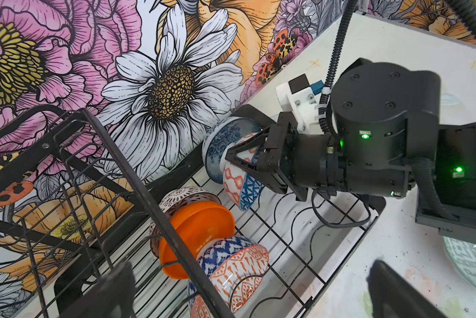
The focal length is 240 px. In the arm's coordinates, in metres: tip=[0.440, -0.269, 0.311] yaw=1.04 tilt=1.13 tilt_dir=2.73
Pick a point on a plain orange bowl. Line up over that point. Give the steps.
Plain orange bowl: at (203, 222)
Going straight down, the gripper lands at: (302, 317)
Offset right in the image ≈ -0.120 m
Offset up in the image ≈ 0.102 m
Image right, in the arm's axes = (cos(yaw), sin(yaw)) = (cos(1.04), sin(1.04)) = (0.506, 0.862)
Image up, in the arm's axes = (-sin(yaw), cos(yaw)) = (-0.862, 0.506)
Move = offset right × image right + offset up × image up = -0.120 × (0.506, 0.862) + 0.102 × (-0.862, 0.506) = (-0.149, -0.052) m
Target = tip + move = (0.440, -0.269) + (-0.149, -0.052) = (0.291, -0.321) m
Distance to move = √((-0.149)² + (-0.052)²) = 0.158 m
Already lined up (within 0.02 m)? 0.158 ≥ 0.02, so no
